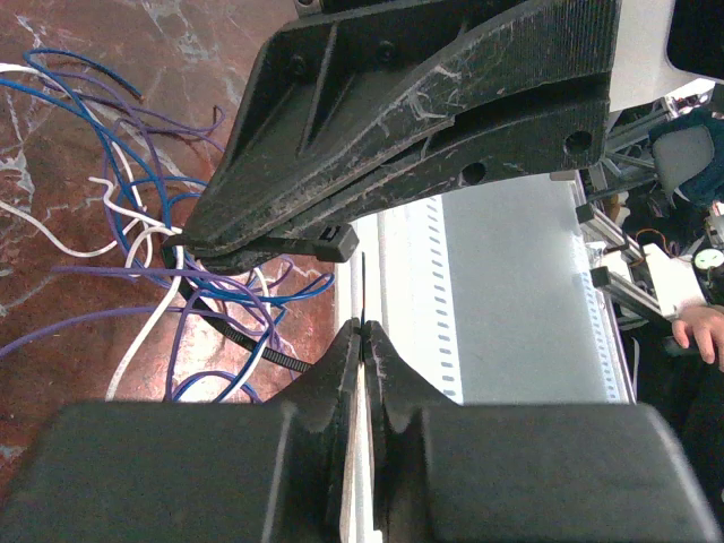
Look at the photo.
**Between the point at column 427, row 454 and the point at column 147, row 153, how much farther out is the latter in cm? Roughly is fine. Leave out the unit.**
20

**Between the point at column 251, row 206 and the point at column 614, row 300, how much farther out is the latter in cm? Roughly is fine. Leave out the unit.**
63

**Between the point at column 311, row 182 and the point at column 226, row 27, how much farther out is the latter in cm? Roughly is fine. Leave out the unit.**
19

